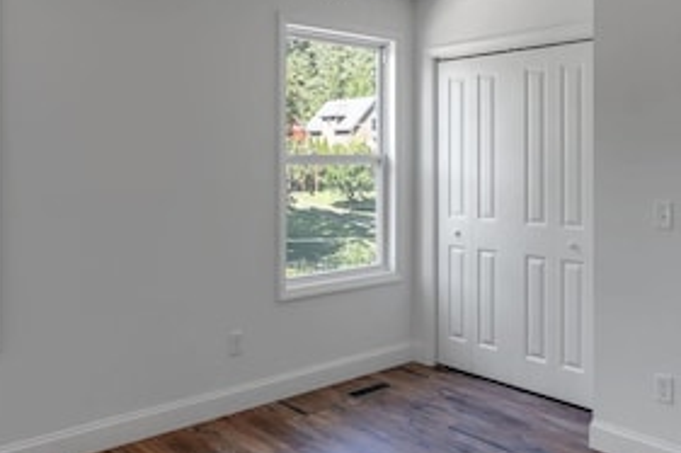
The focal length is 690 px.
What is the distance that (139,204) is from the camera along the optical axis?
343 centimetres

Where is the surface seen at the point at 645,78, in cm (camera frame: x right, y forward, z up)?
(137, 298, 67)

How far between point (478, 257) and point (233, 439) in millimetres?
1794

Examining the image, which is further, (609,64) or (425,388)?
(425,388)

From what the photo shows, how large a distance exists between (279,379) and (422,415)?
83 centimetres

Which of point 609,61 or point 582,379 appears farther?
point 582,379

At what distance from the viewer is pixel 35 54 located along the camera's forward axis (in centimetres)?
306

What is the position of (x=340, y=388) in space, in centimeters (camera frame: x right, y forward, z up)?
(1, 419, -93)

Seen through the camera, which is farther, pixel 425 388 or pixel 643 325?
pixel 425 388

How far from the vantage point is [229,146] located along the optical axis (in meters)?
3.72

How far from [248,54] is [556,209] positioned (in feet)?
6.30

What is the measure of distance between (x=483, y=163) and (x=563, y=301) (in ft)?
3.08

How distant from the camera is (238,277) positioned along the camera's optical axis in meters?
3.83

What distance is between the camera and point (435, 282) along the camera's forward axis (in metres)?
4.58

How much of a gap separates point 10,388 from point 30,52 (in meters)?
1.46

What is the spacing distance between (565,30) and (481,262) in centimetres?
149

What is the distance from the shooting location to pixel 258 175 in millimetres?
3859

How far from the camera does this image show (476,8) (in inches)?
161

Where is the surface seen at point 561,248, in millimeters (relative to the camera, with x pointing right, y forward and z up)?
(1243, 3861, -110)

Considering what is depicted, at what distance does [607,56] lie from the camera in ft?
10.2

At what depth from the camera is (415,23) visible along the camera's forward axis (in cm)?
446
